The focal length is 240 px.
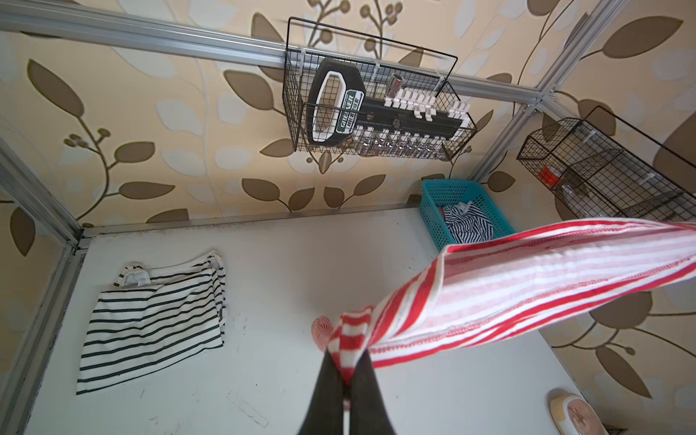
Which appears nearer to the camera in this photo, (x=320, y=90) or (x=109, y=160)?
(x=320, y=90)

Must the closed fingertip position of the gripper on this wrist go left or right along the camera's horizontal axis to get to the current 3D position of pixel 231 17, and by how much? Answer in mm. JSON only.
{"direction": "left", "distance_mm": 187}

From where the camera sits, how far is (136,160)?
0.514m

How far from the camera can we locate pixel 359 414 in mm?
61

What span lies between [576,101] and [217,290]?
0.990 metres

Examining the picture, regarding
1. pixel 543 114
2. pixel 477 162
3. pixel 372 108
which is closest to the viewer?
pixel 372 108

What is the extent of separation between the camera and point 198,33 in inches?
15.23

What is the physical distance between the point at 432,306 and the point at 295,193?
2.148 ft

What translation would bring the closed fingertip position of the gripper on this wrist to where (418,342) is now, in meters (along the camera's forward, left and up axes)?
(0.009, -0.031, 0.001)

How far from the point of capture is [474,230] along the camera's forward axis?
81.3 centimetres

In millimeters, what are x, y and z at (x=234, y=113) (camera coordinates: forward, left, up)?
(500, 232, 199)

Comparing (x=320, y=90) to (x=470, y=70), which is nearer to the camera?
(x=320, y=90)

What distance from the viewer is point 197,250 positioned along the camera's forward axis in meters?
0.606

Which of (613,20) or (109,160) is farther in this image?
(613,20)

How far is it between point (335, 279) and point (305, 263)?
9.1 cm

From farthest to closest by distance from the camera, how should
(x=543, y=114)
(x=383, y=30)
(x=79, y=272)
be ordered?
1. (x=543, y=114)
2. (x=79, y=272)
3. (x=383, y=30)

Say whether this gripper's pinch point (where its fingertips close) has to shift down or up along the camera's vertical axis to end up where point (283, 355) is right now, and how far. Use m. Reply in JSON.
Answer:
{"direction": "down", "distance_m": 0.222}

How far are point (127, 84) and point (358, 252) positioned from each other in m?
0.597

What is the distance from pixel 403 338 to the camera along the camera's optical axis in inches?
3.90

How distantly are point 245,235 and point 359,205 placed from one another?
0.378 metres

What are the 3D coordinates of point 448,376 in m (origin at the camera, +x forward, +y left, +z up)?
(0.565, -0.235, -0.347)

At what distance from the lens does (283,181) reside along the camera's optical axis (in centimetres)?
67.3

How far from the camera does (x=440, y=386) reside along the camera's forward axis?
548mm

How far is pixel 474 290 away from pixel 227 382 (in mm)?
525

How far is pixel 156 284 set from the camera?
53.1 cm

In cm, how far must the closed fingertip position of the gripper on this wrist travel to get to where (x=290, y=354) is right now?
49.3

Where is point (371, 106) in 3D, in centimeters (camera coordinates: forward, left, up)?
(40.3, -4.0, 17.0)
